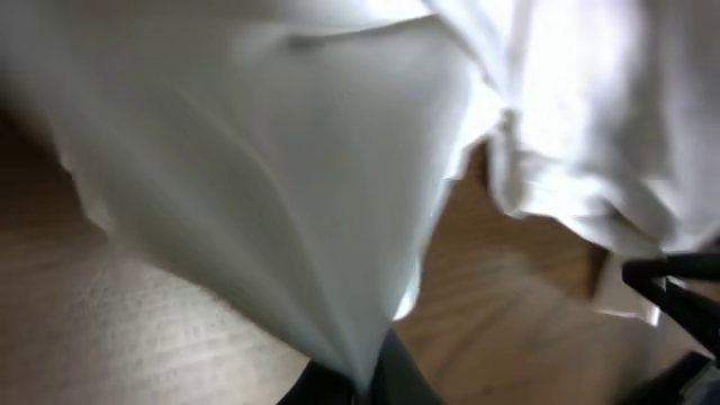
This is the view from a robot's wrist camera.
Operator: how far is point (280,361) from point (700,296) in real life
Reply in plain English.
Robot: Roughly 24.2 centimeters.
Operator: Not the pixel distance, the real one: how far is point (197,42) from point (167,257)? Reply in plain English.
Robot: About 7.3 centimeters.
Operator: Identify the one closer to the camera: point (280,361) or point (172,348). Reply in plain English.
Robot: Point (172,348) is closer.
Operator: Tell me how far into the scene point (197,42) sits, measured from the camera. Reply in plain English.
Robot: Somewhere near 11.5 centimeters.
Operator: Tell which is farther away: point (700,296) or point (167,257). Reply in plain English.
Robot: The more distant is point (700,296).
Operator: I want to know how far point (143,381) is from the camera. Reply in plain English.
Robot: The depth is 13.2 centimeters.
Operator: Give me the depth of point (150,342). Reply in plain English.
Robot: Depth: 13.0 centimeters.
